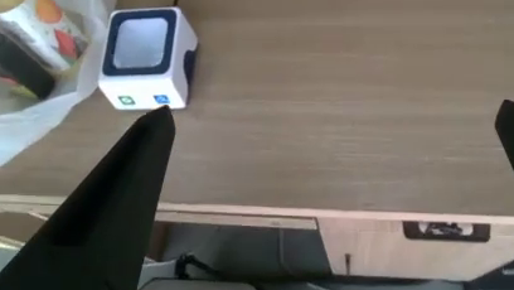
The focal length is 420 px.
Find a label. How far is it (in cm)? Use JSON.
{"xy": [38, 20], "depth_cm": 48.6}
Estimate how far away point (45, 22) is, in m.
0.50
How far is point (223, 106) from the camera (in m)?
0.51
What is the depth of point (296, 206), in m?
0.45
